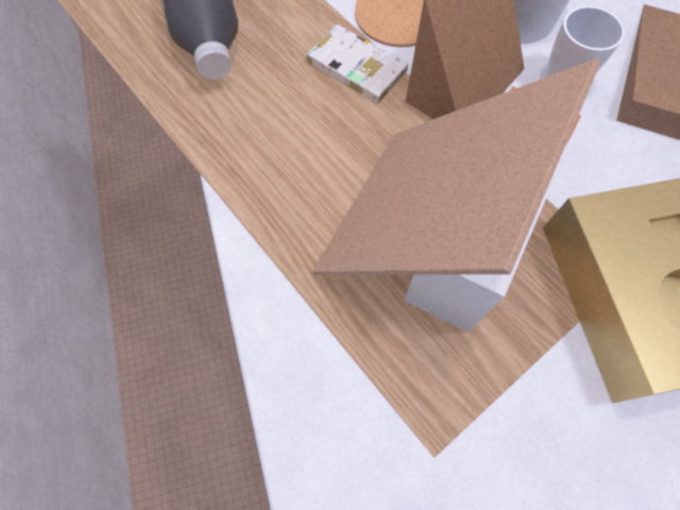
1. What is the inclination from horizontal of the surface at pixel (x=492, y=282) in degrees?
0
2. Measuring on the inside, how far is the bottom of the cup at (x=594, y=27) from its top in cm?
5.6
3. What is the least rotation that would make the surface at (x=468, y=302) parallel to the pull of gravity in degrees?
0
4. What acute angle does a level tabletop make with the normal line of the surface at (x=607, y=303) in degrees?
1
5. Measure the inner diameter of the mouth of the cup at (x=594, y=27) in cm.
4.6
